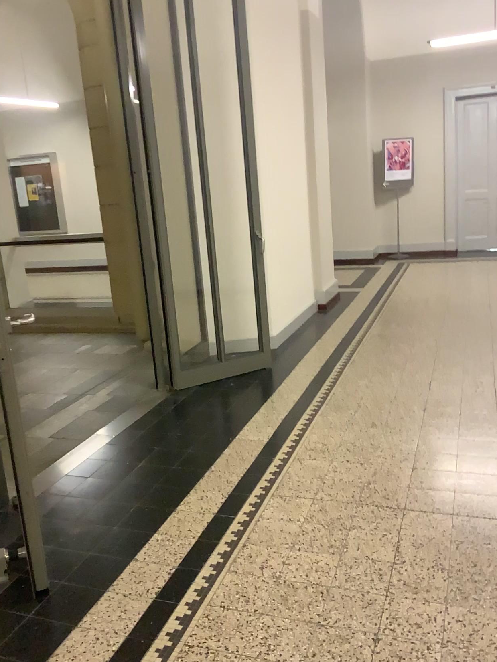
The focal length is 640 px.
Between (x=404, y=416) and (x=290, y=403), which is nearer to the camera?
(x=404, y=416)

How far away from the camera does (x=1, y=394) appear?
223 cm

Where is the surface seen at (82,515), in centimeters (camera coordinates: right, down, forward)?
(-77, 85, 296)

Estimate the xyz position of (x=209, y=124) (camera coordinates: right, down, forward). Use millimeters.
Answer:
(-278, -1461, 4484)

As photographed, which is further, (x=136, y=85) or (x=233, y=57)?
(x=233, y=57)

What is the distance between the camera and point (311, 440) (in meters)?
3.62

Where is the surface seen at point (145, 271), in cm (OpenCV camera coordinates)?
(-72, -42, 449)

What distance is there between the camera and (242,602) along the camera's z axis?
7.53 feet

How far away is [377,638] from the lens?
2080 millimetres

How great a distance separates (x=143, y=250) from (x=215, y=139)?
0.95 metres

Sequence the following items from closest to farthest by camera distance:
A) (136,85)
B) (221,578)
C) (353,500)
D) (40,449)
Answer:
(221,578), (353,500), (40,449), (136,85)

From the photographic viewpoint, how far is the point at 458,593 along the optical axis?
89.0 inches

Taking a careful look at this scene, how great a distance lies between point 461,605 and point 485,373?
247cm

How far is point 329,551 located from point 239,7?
11.9ft

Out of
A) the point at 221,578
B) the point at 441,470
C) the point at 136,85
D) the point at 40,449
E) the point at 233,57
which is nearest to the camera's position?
the point at 221,578

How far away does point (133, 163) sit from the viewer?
4.26 m

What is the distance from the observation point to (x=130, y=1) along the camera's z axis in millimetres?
4012

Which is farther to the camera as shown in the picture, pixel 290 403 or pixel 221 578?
pixel 290 403

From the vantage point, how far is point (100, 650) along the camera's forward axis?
2.11 m

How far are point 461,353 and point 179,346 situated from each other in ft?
7.06

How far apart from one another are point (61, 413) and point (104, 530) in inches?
62.7

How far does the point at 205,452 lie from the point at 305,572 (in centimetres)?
126

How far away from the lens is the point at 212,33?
14.3 ft
